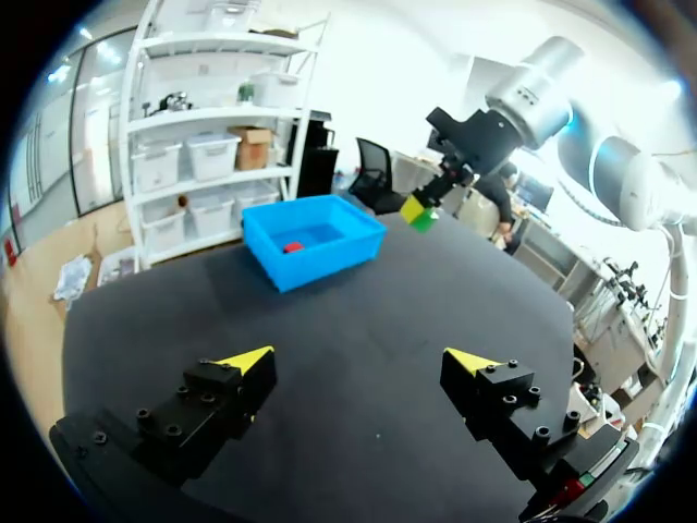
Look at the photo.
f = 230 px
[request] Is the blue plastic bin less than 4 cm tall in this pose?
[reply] no
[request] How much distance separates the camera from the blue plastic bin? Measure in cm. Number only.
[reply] 39.6
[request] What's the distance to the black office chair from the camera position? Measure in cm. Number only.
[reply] 175.2
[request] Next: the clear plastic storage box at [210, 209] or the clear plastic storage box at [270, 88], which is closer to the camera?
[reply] clear plastic storage box at [270, 88]
